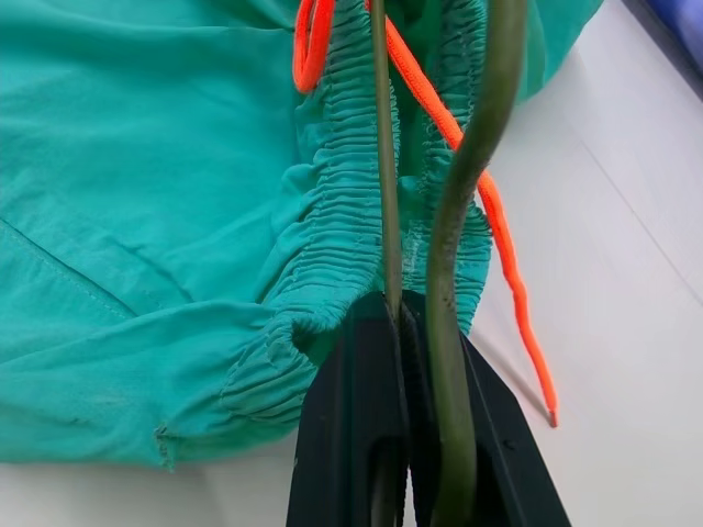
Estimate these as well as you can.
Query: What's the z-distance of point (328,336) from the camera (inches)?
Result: 3.9 inches
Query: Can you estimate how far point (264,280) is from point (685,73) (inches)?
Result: 19.2 inches
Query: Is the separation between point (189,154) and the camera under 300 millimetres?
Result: yes
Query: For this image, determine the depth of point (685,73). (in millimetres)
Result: 411 millimetres
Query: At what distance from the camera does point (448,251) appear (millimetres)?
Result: 69 millimetres
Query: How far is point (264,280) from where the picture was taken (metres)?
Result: 0.118 metres
